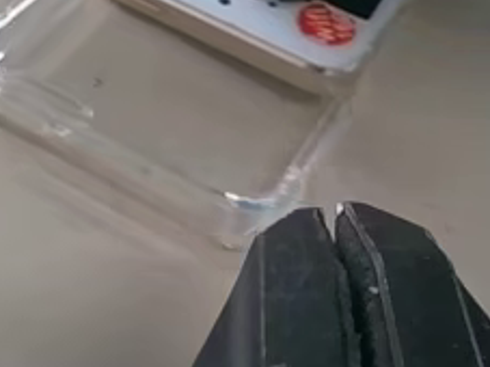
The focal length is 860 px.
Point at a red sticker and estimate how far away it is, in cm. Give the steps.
Location: (327, 22)
Edges: (299, 11), (353, 38)
Span in pixels = √((353 − 299)² + (38 − 11)²) = 60 px
Physical span ≈ 1.1 cm
Distance = focal length × physical span ÷ span in pixels = 860 × 1.1 ÷ 60 = 15.8 cm
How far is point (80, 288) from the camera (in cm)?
12.4
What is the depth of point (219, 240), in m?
0.14
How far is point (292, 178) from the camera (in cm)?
14.9
